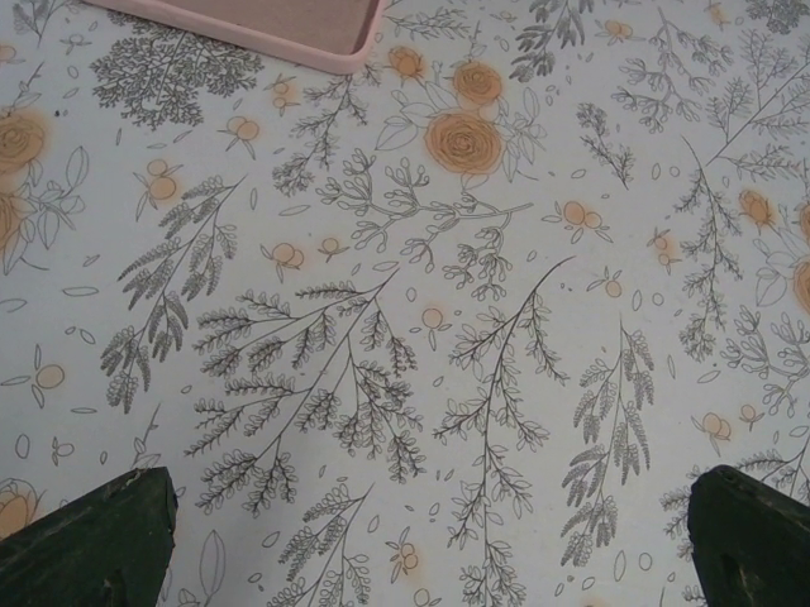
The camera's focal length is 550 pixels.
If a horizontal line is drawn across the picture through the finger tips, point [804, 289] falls above it.
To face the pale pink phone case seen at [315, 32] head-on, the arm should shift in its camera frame up.
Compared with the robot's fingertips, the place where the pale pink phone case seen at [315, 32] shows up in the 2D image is higher.
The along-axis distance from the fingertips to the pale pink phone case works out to 0.241 m.
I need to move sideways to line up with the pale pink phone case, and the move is 0.059 m left.
